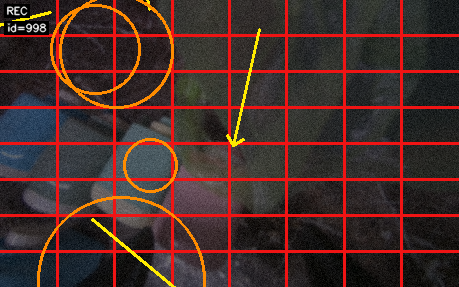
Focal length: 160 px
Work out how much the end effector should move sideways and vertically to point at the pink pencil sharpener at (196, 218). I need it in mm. 21 left / 2 up
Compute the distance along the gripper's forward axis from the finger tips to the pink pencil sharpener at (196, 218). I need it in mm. 9
